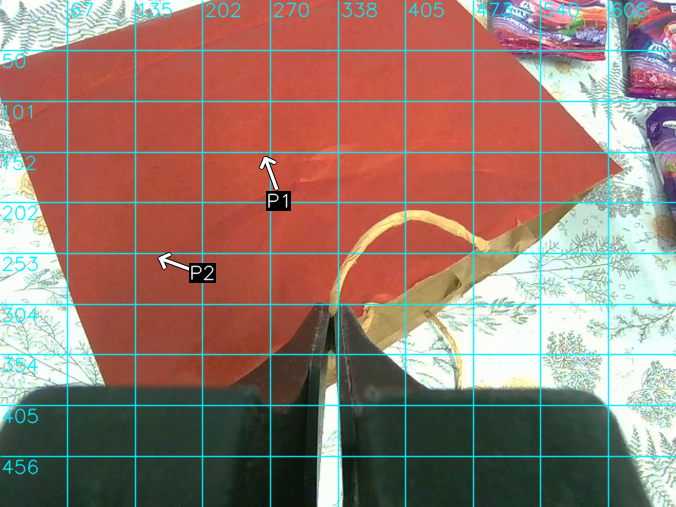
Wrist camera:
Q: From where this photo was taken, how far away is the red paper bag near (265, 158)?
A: approx. 229 mm
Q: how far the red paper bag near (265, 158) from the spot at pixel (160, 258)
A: approx. 78 mm
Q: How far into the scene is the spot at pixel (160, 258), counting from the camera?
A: approx. 204 mm
